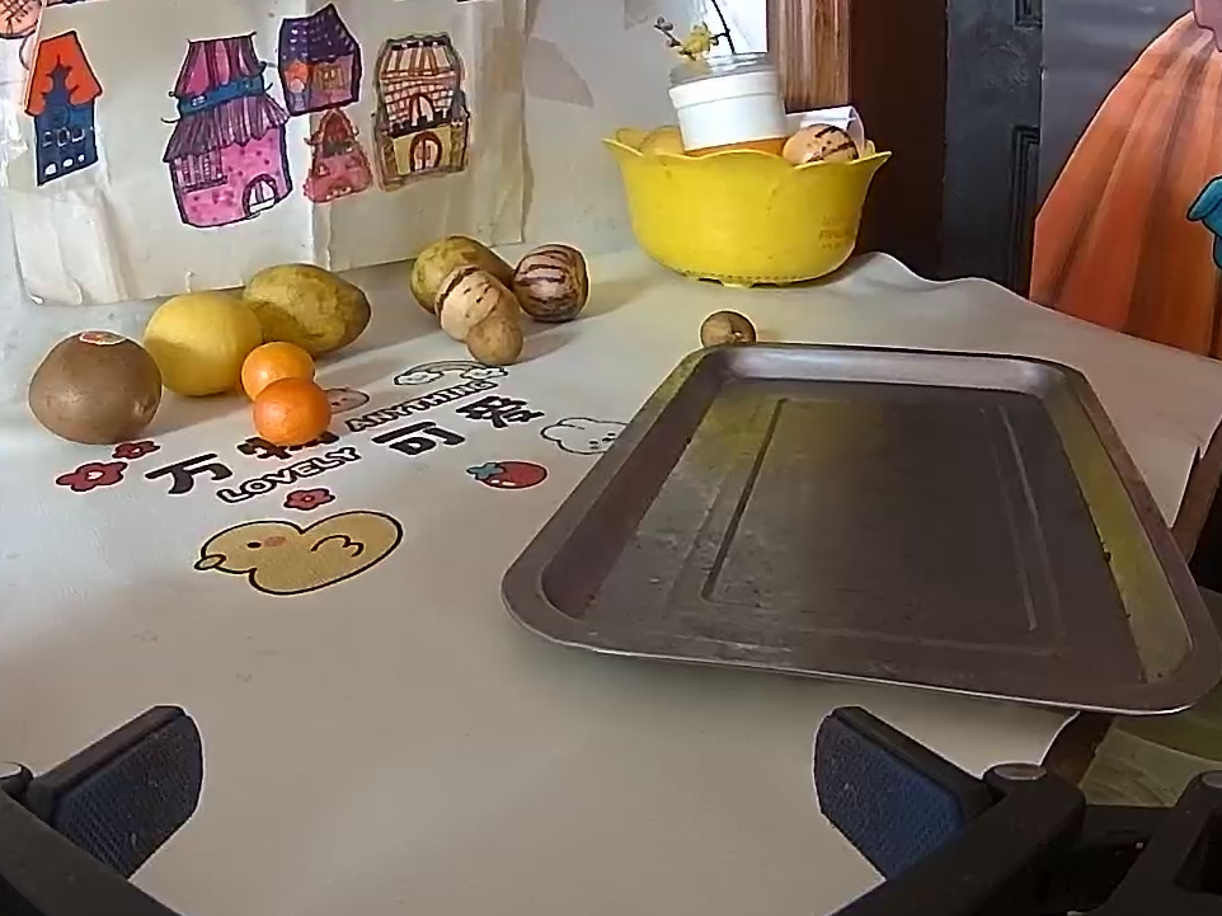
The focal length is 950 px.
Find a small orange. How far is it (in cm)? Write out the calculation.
Location: (288, 410)
Endpoints: (253, 412), (330, 412)
Size in pixels = 330 - 253 = 77 px
True size ~ 3.4 cm
Distance = focal length * true size / size in pixels = 950 * 3.4 / 77 = 41.9 cm
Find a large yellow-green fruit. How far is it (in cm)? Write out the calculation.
Location: (196, 337)
Endpoints: (175, 392), (225, 293)
Size in pixels = sqrt((225 - 175)**2 + (392 - 293)**2) = 111 px
True size ~ 5.7 cm
Distance = focal length * true size / size in pixels = 950 * 5.7 / 111 = 48.8 cm
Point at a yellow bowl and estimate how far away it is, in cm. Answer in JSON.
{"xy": [733, 216], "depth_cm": 60.7}
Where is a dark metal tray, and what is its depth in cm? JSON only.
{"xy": [930, 520], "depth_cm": 31.9}
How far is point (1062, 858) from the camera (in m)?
0.072
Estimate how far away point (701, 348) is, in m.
0.483
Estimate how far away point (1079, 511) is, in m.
0.309
